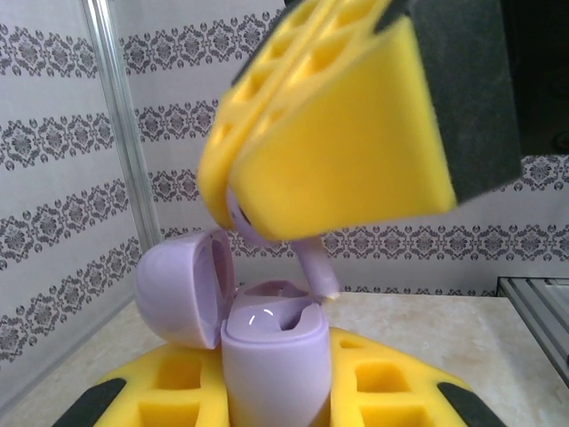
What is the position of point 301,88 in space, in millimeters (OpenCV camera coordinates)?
(4, -22, 61)

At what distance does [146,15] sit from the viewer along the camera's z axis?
0.655m

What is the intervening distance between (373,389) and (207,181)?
0.178 feet

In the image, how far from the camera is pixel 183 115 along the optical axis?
2.309ft

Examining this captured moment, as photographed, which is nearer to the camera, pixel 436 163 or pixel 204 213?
pixel 436 163

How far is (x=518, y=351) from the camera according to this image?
0.476 m

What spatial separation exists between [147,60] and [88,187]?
273 millimetres

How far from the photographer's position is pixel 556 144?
91 millimetres

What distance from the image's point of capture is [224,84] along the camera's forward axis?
2.175ft

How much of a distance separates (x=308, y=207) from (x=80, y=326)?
710 mm

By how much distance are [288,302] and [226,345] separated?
0.017 meters

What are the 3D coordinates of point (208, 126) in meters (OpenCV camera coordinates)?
(-0.140, -0.179, 0.699)

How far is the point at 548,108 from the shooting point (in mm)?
88

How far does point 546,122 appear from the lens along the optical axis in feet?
0.295

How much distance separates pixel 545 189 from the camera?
58.6 cm

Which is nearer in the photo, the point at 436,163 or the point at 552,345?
the point at 436,163
